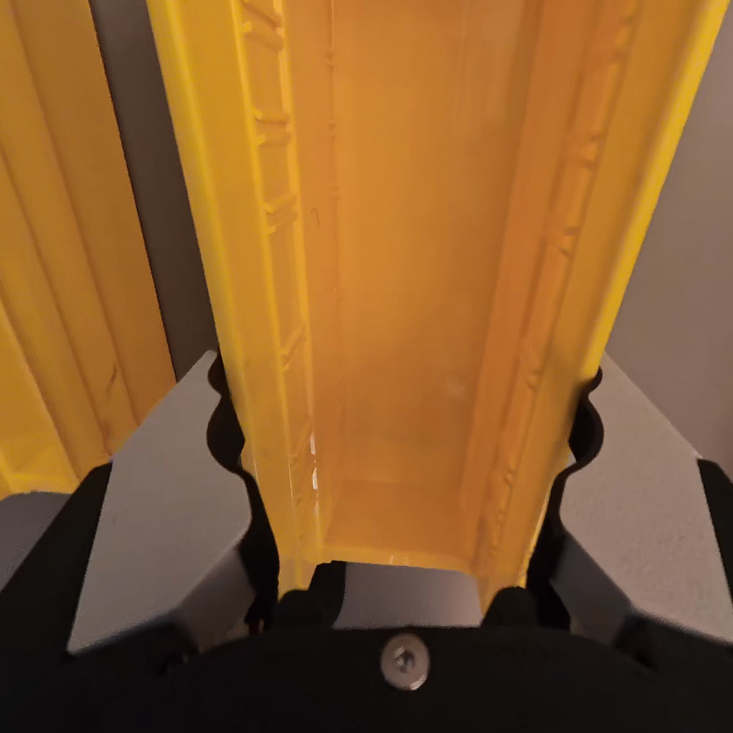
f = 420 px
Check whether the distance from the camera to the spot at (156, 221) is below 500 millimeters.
Yes.
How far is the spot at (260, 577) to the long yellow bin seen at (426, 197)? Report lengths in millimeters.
164
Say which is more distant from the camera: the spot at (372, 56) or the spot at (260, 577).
spot at (372, 56)
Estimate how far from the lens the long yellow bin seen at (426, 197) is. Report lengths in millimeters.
186
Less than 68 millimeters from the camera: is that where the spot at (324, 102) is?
No.
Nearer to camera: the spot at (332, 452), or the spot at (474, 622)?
spot at (332, 452)
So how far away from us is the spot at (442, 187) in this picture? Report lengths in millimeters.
183
